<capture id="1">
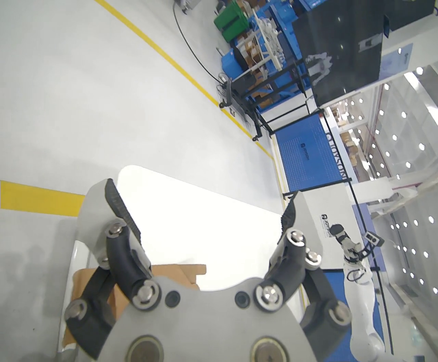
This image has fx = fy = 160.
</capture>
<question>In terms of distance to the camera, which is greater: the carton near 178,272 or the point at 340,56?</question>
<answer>The point at 340,56</answer>
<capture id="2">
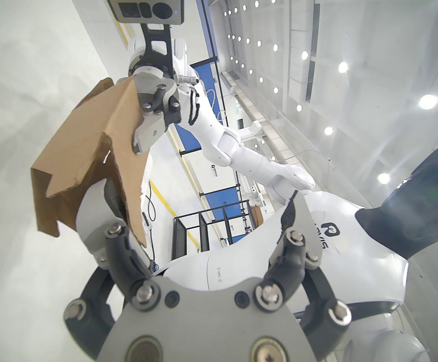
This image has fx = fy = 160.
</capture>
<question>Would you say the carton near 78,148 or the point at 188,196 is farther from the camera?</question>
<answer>The point at 188,196</answer>
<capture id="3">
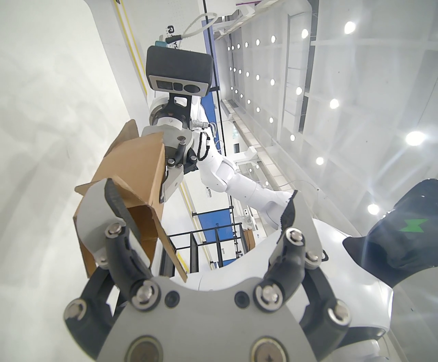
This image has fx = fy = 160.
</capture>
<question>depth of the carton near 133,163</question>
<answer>0.6 feet</answer>
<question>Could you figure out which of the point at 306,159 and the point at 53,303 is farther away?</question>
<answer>The point at 306,159</answer>
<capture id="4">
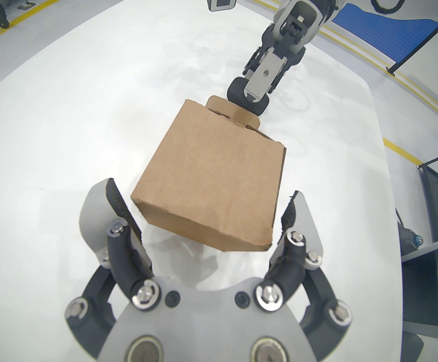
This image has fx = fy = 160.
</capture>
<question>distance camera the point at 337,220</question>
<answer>0.7 feet</answer>
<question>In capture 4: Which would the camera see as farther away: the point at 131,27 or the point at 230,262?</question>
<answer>The point at 131,27</answer>
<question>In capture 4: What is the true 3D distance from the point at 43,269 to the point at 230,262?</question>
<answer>0.5 feet</answer>
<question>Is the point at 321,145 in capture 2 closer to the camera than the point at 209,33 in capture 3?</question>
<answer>Nope</answer>
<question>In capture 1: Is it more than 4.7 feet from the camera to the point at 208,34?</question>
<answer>Yep</answer>
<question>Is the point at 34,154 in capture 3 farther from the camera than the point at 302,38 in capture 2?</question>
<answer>Nope</answer>
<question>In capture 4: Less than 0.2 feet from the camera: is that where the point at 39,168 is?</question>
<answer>Nope</answer>
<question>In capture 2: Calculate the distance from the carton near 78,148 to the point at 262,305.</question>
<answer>0.4 feet</answer>
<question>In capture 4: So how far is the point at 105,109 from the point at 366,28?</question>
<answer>10.4 feet</answer>
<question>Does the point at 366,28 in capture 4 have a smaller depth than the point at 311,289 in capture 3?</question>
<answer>Nope</answer>
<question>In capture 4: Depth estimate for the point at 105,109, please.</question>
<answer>0.6 feet</answer>
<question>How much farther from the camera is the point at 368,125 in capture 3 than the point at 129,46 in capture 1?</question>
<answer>5.9 feet</answer>
